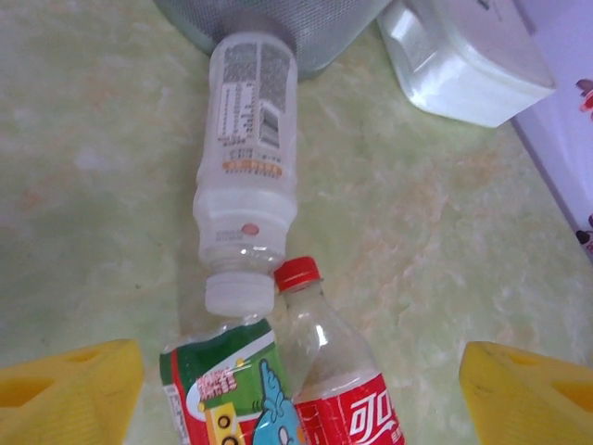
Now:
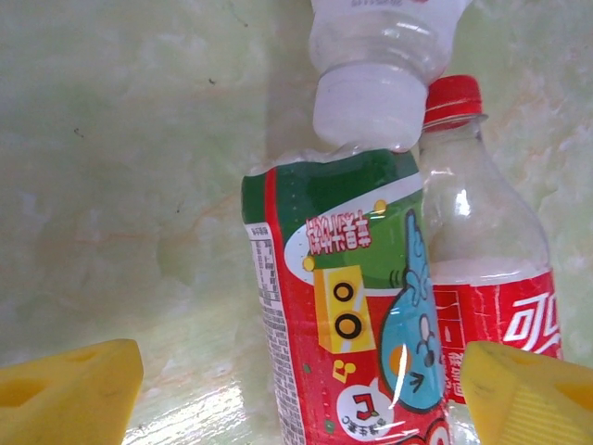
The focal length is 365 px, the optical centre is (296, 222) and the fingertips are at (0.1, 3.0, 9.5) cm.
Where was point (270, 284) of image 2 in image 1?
[180, 426]
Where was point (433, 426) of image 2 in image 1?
out of view
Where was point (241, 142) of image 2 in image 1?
[161, 323]
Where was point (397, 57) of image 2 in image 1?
[248, 266]
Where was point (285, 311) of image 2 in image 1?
[191, 443]
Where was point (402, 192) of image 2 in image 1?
[255, 349]
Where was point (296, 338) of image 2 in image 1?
out of view
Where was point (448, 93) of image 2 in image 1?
[295, 269]
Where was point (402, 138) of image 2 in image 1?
[259, 310]
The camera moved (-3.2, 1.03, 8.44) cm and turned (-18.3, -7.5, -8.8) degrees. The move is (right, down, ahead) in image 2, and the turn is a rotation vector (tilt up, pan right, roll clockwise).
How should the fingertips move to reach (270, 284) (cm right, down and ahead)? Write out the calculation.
In image 1: (180, 426)
Lens distortion: small
Corrected for the turn = (180, 426) rotated by (18.3, 7.5, 8.8) degrees = (223, 275)
Disparity in x = 223 - 270 = -47 px
Pixels from centre = 223 - 296 = -73 px
Depth = (focal length × move right - pixels from centre × move ahead) / disparity = (365 × (-3.2) - (-73) × 8.44) / (-47) = (-1168 - (-616.12)) / (-47) = -551.88 / (-47) = 11.7 cm
Right of the camera = (x - centre x) × depth / focal length = (270 - 296) × 11.7 / 365 = -0.8 cm
Down from the camera = (y - centre y) × depth / focal length = (284 - 222) × 11.7 / 365 = 2.0 cm
From the fingertips = (right, down, depth) - fingertips = (-0.8, 2.0, 11.7) - (0.1, 3.0, 9.5) = (-0.9, -1.0, 2.2) cm
Between the fingers? no
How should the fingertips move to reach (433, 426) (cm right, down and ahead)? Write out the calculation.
In image 1: out of view, so can't triangulate
Depth by eye ≈ 10.9 cm
Right of the camera = (x - centre x) × depth / focal length = (433 - 296) × 10.9 / 365 = 4.1 cm
Down from the camera = (y - centre y) × depth / focal length = (426 - 222) × 10.9 / 365 = 6.1 cm
From the fingertips = (right, down, depth) - fingertips = (4.1, 6.1, 10.9) - (0.1, 3.0, 9.5) = (4.0, 3.1, 1.4) cm
Between the fingers? no
